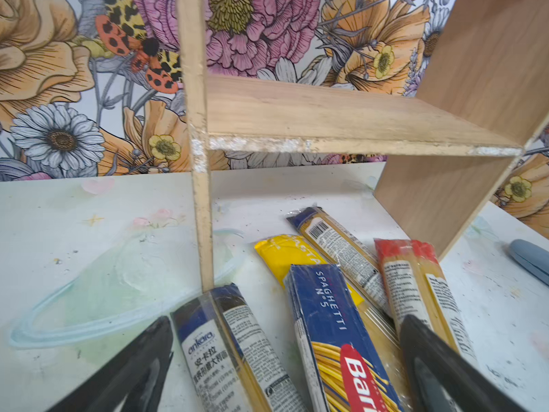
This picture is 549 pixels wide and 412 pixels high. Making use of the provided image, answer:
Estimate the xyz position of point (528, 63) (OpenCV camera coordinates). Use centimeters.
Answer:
(30.8, -16.0, 25.6)

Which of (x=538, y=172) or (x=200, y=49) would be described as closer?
(x=200, y=49)

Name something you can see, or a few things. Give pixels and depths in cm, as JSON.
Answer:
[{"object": "dark blue Barilla box", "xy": [330, 321], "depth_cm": 23.4}, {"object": "slim dark-ended bag", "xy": [223, 342], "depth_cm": 24.5}]

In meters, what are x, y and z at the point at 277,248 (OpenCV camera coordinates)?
(0.005, 0.058, 0.348)

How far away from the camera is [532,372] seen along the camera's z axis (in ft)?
0.927

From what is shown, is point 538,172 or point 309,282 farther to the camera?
point 538,172

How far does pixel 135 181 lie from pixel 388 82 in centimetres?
63.0

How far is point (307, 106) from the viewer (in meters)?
0.266

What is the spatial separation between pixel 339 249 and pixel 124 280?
0.994ft

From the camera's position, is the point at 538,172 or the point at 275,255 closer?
the point at 275,255

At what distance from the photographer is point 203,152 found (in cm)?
18.5

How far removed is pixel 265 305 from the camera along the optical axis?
313 mm

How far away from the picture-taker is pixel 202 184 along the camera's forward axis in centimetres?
20.1

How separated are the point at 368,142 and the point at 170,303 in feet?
0.951

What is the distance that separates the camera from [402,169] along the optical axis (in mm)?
451

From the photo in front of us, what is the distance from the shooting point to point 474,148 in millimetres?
250

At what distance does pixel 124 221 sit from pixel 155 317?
18.0 centimetres

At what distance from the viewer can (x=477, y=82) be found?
0.311 meters
